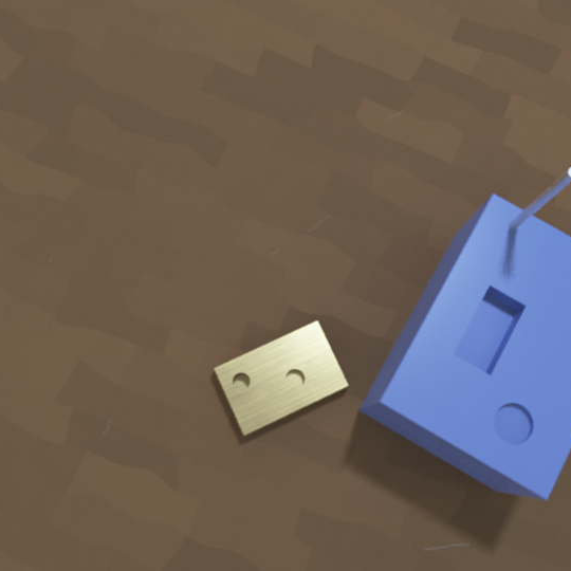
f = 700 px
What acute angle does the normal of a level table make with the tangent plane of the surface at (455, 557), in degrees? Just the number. 90
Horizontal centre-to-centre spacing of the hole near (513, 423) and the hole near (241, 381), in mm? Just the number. 129
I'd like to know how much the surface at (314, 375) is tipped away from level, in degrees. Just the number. 0
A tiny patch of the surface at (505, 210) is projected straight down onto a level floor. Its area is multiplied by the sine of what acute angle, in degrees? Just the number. 90
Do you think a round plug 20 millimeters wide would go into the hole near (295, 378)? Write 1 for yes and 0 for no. 0
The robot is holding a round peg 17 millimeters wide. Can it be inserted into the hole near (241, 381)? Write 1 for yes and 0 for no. 0
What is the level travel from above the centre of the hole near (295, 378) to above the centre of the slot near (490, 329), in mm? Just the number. 91
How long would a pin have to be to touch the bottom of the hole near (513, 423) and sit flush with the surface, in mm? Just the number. 4
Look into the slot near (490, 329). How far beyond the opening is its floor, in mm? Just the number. 12
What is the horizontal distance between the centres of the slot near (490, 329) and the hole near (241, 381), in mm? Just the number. 120
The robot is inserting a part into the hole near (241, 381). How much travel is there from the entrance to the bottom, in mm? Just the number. 9
